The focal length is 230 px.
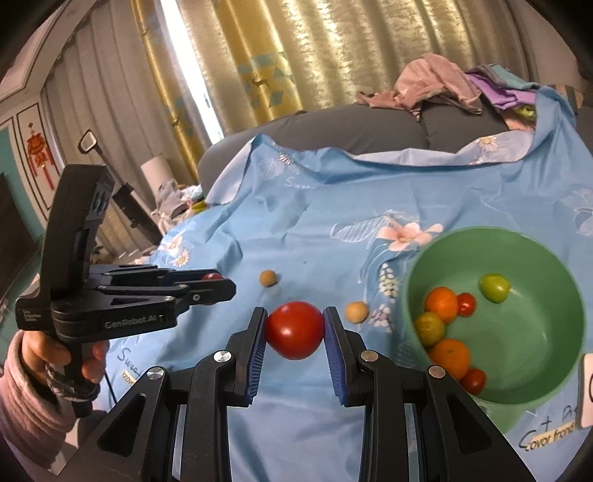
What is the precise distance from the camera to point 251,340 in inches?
3.36

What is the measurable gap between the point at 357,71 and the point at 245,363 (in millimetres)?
1110

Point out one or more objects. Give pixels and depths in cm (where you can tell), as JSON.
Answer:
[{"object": "green fruit", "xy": [493, 287]}, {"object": "paper label", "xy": [545, 434]}, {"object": "brighter red tomato", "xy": [294, 329], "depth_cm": 10.4}, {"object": "green bowl", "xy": [534, 255]}, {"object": "pink sleeve", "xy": [26, 400]}]

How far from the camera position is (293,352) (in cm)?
10.4

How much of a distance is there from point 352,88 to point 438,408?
1.12 meters

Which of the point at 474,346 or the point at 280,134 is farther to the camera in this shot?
the point at 280,134

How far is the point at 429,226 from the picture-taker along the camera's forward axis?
1.083 feet

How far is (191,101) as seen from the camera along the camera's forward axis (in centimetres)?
87.7

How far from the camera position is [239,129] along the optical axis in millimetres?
1005

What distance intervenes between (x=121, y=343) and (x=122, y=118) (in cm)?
150.2

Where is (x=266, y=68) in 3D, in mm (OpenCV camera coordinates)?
(-132, -856, 791)

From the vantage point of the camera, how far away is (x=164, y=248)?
1.803 ft

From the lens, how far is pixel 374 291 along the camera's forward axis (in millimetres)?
266

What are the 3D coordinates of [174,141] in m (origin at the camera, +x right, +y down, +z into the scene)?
(-0.730, -0.682, 1.123)

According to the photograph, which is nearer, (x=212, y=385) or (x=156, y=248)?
(x=212, y=385)

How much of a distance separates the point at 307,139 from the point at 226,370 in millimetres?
628

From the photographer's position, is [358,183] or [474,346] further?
[358,183]

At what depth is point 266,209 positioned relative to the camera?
53.5cm
